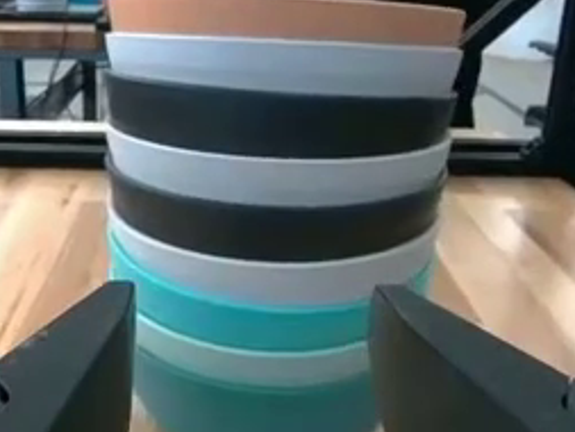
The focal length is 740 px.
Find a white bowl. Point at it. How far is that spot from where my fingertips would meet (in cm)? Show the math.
Where the fingertips would meet: pixel (266, 321), depth ≈ 11.0 cm
White bowl: pixel (271, 64), depth ≈ 24.1 cm
Ahead = object depth - fingertip depth = 24.1 - 11.0 = 13.1 cm
Right of the fingertips ≈ 1.4 cm
Down from the fingertips ≈ -6.1 cm
Total distance = √(ahead² + right² + down²) = √(13.1² + 1.4² + (-6.1)²) = 14.5 cm
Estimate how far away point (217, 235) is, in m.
0.259
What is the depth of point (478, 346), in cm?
8.4
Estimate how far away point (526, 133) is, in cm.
83.0
